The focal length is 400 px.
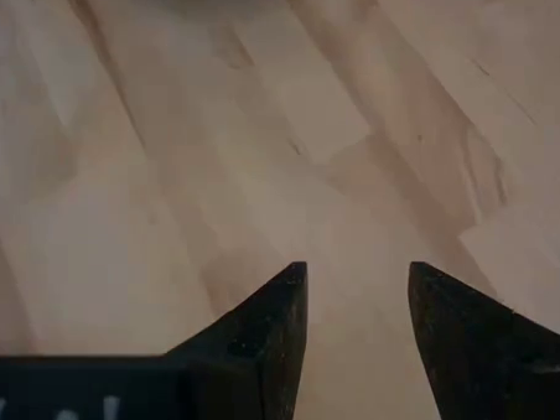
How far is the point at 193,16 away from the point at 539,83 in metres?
0.23

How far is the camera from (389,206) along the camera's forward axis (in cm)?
22.2

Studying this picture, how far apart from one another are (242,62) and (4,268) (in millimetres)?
201

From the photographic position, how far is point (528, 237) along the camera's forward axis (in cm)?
19.8

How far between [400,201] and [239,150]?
0.10 m

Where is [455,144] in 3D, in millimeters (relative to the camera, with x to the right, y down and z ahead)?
(101, -38, 222)

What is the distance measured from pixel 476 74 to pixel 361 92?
7.0cm

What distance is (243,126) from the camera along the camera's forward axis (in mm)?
259

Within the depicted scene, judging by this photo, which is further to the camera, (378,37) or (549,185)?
(378,37)

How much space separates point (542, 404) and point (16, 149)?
1.099 ft

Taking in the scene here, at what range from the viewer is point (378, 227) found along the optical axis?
221 mm

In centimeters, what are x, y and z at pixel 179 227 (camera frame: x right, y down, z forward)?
(-6.0, 1.1, 25.2)

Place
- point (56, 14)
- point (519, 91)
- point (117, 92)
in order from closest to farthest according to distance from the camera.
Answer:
point (519, 91), point (117, 92), point (56, 14)

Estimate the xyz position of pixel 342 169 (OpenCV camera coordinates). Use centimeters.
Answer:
(3.7, -2.4, 23.5)

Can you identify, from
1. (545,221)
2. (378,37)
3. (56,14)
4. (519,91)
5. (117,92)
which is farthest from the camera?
(56,14)

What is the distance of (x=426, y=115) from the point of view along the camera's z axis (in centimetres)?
23.0

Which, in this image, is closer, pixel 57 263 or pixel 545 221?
pixel 545 221

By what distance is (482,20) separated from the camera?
23.7cm

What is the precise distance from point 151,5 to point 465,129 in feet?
0.78

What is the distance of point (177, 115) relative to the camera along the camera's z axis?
27.3cm

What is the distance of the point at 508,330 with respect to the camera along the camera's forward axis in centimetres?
6.3

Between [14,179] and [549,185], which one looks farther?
[14,179]

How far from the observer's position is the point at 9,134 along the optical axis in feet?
0.99
